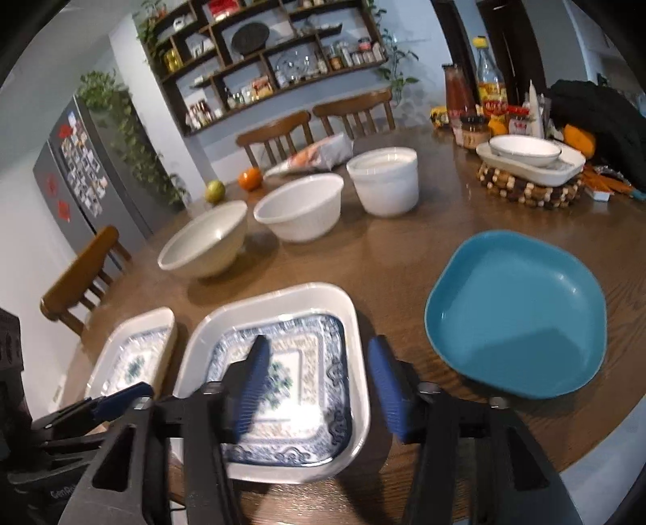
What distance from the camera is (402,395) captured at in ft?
0.23

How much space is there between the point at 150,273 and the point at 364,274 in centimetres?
43.4

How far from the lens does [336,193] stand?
0.837ft

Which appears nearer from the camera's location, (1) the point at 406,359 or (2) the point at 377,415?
(2) the point at 377,415

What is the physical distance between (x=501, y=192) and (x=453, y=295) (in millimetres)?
192

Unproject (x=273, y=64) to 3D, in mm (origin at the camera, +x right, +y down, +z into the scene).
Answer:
(-273, -1207, 1014)

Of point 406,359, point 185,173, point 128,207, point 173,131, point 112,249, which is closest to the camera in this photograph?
point 406,359

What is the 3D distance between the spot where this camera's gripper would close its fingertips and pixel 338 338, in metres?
0.04

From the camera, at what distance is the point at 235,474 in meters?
0.10

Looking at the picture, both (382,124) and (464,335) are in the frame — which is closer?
(464,335)

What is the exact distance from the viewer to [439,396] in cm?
6.9

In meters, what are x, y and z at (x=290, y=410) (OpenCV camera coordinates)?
(-0.020, 0.086, 0.141)

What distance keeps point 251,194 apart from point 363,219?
0.35 metres

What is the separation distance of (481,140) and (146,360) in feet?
1.95

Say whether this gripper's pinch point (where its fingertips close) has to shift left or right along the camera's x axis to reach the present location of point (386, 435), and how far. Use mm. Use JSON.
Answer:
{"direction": "right", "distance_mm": 35}

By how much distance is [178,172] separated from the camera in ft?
4.32

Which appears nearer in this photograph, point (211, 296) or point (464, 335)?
point (464, 335)

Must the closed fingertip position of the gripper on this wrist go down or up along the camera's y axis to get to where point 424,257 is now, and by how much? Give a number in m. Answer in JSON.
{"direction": "up", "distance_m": 0.053}

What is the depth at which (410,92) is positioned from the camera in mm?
1123

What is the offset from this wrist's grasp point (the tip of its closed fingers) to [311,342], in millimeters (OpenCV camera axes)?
(-8, 12, 48)

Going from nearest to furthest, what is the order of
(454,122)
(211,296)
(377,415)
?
(377,415) → (211,296) → (454,122)

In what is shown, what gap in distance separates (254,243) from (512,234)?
0.31 metres

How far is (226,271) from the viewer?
0.31m

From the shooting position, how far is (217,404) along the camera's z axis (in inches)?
2.63

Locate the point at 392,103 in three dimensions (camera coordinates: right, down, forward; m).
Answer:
(0.419, -1.014, 1.159)

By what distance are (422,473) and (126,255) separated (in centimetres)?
95.8

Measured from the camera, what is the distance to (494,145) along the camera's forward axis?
0.23m
